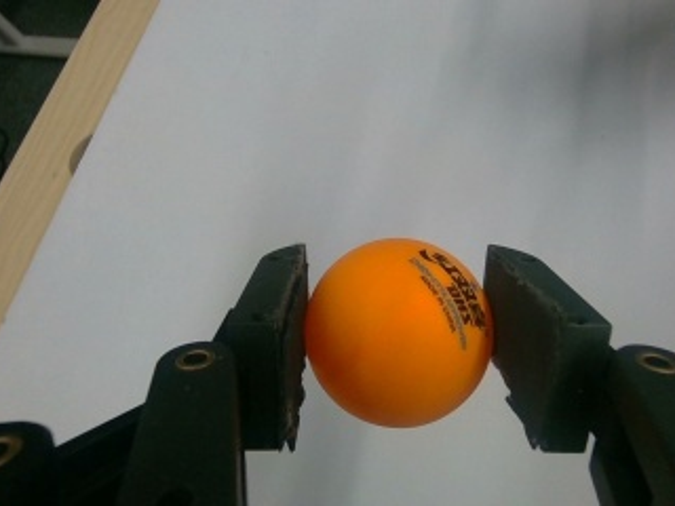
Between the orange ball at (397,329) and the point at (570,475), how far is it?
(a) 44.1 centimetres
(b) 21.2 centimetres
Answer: (b)
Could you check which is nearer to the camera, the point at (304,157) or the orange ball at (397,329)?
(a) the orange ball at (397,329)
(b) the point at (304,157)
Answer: (a)
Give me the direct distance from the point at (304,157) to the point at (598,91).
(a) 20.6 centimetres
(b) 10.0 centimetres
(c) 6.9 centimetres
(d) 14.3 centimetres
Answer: (a)
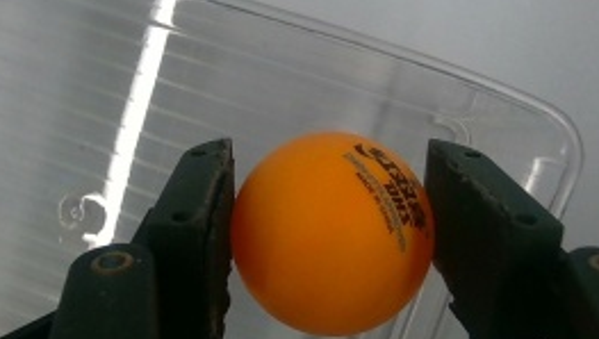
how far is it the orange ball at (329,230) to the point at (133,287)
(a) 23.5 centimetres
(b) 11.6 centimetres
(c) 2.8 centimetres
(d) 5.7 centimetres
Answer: (c)
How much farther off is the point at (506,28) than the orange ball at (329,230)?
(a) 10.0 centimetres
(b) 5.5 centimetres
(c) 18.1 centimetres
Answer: (a)
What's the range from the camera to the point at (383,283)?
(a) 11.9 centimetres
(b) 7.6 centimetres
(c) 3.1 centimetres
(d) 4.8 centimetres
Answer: (b)
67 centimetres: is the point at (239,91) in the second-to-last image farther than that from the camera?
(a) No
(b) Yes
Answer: (a)
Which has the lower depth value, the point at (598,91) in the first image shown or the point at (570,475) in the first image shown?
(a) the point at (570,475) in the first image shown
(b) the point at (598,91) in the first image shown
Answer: (a)
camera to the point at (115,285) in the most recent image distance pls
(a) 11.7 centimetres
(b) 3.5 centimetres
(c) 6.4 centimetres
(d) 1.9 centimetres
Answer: (c)
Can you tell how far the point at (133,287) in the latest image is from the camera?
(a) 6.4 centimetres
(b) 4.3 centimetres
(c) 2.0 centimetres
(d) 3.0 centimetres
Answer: (a)
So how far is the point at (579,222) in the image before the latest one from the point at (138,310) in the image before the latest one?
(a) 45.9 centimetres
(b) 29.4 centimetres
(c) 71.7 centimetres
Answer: (b)
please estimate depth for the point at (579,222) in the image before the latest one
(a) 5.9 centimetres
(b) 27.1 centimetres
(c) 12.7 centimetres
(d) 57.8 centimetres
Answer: (b)
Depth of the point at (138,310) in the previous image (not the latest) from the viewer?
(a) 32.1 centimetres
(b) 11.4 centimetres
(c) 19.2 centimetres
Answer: (a)
